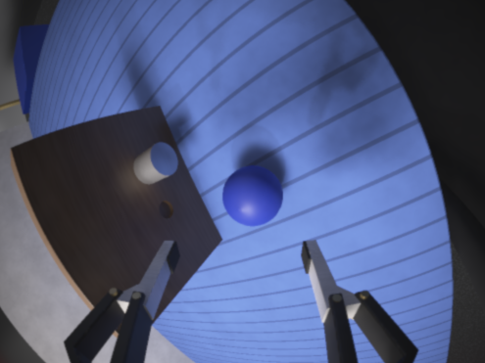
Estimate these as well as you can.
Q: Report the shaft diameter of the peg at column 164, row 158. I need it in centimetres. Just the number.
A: 3.3
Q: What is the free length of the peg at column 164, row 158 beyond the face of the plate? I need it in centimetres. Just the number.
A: 3.1
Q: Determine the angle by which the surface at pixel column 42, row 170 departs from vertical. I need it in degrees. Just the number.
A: 0
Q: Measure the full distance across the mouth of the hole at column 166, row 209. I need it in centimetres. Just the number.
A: 1.9
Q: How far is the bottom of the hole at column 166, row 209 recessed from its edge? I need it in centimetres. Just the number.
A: 0.5
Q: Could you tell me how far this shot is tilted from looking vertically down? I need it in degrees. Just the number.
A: 33
